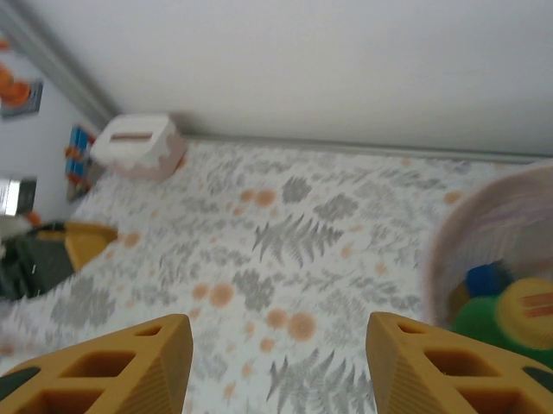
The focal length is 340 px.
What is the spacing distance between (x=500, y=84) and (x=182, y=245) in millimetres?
584

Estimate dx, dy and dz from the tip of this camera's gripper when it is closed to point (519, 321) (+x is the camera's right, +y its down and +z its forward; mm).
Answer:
(117, 22, 71)

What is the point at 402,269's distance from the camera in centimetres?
48.4

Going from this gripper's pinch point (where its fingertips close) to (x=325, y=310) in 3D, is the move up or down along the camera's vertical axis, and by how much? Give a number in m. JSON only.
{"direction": "down", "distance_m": 0.115}

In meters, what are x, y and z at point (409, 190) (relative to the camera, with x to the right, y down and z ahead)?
(0.215, -0.026, 0.553)

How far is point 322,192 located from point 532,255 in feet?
1.324

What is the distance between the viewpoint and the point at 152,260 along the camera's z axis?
0.649 meters

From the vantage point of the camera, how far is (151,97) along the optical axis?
0.846 m

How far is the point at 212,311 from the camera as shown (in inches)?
21.48

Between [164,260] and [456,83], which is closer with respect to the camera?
[456,83]

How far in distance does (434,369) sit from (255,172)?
64.3 centimetres

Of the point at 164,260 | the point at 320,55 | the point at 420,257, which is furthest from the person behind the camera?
the point at 164,260

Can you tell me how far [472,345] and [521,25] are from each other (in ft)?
1.649

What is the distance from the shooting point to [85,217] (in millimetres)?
793

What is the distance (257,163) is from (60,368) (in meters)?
0.651

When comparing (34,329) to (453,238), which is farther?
(34,329)

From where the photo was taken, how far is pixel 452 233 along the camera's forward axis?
198 millimetres

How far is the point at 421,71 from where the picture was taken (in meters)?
0.517

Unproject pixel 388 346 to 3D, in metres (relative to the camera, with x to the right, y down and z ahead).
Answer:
(0.026, 0.032, 0.078)

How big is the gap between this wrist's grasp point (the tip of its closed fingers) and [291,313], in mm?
427

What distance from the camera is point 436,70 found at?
0.507 meters

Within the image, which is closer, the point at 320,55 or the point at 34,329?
the point at 320,55

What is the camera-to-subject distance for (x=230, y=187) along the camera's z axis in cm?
69.1

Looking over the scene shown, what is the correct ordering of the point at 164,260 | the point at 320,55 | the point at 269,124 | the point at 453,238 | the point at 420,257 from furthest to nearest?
the point at 269,124 → the point at 164,260 → the point at 320,55 → the point at 420,257 → the point at 453,238

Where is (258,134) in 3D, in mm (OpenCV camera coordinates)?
(-44, -168, 803)

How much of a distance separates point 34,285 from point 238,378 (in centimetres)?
28.2

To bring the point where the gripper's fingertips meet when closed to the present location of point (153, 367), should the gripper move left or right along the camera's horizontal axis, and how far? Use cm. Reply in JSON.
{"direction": "left", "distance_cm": 2.5}
